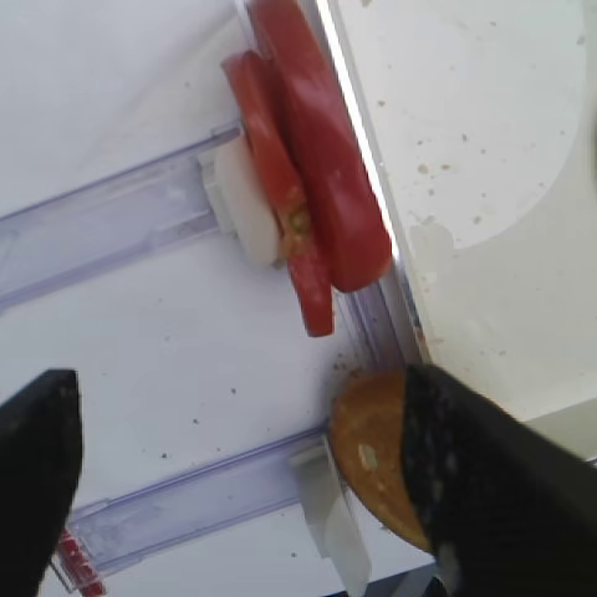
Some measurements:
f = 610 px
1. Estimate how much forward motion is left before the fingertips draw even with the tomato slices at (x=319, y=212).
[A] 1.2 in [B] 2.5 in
[B]
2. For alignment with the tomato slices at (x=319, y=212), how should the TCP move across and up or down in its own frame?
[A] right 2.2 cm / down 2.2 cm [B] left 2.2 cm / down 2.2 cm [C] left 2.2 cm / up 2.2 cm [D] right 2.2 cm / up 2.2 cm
[D]
